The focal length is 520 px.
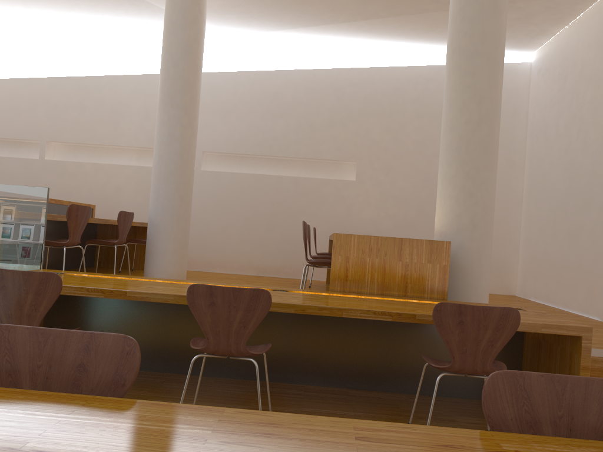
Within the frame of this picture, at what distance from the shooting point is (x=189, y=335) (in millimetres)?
3374

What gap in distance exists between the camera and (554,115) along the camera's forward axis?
614 centimetres

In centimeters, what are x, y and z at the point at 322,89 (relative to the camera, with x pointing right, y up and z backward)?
(28, 185, -710)

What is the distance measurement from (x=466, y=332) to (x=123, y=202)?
5858 millimetres

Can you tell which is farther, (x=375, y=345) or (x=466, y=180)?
(x=466, y=180)

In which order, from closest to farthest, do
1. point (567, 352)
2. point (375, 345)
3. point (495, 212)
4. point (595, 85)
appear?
point (567, 352)
point (375, 345)
point (595, 85)
point (495, 212)

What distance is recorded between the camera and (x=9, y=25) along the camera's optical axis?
735 centimetres

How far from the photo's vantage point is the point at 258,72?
7.15 meters

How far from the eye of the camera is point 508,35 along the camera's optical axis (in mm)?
6374

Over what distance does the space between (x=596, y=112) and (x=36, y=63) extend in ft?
23.5

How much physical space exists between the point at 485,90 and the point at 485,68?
16cm

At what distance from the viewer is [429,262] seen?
11.1 feet

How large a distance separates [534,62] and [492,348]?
571 cm

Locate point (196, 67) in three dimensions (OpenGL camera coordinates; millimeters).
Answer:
(-1079, 1629, -5362)

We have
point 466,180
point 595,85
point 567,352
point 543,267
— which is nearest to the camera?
point 567,352

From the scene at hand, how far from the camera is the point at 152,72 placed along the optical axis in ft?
24.1

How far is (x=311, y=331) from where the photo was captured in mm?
3338

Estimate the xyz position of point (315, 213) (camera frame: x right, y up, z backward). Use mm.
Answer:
(195, 163, -7065)

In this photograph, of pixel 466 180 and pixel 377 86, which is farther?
pixel 377 86

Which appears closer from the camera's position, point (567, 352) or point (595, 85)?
point (567, 352)

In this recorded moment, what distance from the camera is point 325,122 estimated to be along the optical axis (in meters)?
7.09

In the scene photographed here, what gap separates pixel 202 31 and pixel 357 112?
2478 millimetres

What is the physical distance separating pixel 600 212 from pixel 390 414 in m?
3.34
